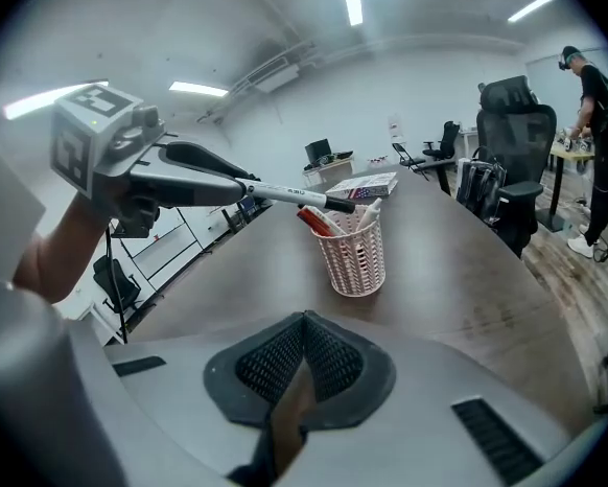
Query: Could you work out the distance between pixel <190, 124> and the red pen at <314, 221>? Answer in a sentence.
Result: They're about 4.76m apart.
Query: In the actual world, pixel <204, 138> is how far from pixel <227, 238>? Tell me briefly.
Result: Looks like 2.70m.
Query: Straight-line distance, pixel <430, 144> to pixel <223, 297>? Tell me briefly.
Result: Close to 4.21m.
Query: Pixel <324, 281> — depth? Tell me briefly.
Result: 0.26m or so.
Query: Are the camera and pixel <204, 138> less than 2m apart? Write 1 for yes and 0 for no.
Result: 0
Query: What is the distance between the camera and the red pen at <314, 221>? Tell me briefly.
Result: Maybe 0.19m.
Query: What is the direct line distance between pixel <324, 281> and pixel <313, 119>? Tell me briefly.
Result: About 3.96m.
